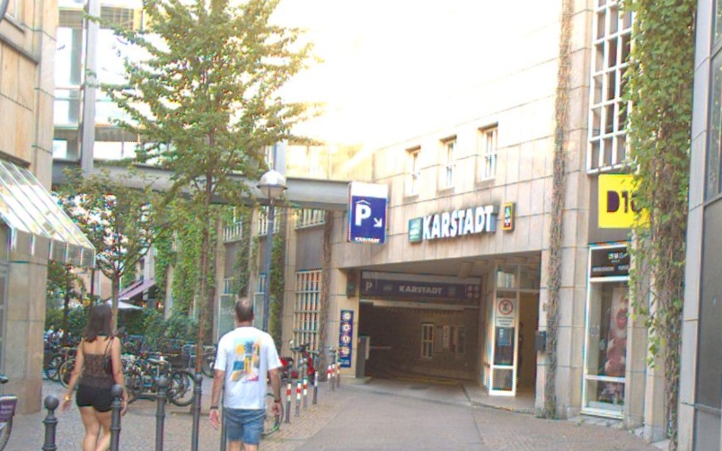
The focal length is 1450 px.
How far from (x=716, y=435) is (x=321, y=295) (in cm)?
2944

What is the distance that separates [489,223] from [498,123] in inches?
87.2

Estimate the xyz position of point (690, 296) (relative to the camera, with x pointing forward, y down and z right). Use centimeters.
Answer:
(1858, 88, 427)

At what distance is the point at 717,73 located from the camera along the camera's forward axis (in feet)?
58.8

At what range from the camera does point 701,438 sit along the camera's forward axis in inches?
691

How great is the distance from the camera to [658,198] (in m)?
19.6

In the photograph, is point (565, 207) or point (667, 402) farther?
point (565, 207)

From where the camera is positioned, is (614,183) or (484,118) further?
(484,118)

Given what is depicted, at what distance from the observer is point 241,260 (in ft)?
175

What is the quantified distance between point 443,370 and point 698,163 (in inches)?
1184

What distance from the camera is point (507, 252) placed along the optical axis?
31620 mm

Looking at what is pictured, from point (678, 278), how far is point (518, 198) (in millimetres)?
11782

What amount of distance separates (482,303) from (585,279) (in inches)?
584

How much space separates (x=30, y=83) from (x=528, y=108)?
11465mm

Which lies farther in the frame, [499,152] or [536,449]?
[499,152]

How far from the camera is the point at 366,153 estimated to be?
41.0 metres

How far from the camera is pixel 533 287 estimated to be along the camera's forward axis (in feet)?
115

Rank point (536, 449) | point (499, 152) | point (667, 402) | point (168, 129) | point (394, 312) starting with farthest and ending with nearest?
point (394, 312) → point (499, 152) → point (168, 129) → point (667, 402) → point (536, 449)

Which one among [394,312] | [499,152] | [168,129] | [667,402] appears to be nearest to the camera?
[667,402]

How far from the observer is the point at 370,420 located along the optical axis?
26648 mm

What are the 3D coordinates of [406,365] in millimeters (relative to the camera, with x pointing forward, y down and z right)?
(51351, 4741, 1625)

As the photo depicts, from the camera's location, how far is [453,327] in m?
47.3

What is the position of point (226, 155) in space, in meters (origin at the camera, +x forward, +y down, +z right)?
(27.59, -1.24, -2.52)
